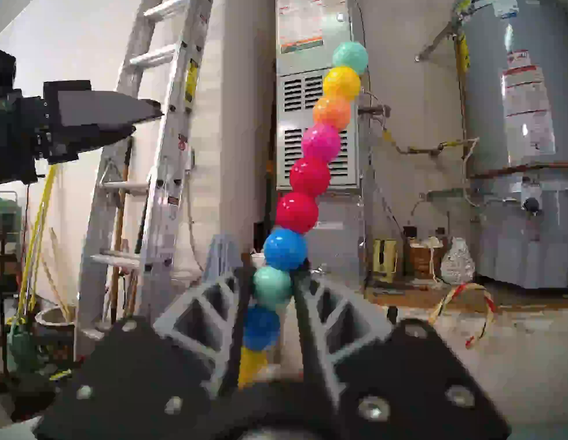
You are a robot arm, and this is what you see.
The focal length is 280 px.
Pixel x=509, y=151 vs pixel x=403, y=268, which is nearer the lens? -> pixel x=509, y=151
What is the depth value of pixel x=125, y=33, in m? -> 1.49
how far apart pixel x=98, y=260 and pixel x=236, y=145
I need it in m. -> 0.84
How much distance separates the camera from pixel x=264, y=141, in m? -> 1.78
What depth would a depth sensor at the camera report for pixel x=98, y=260, in m? -> 1.04
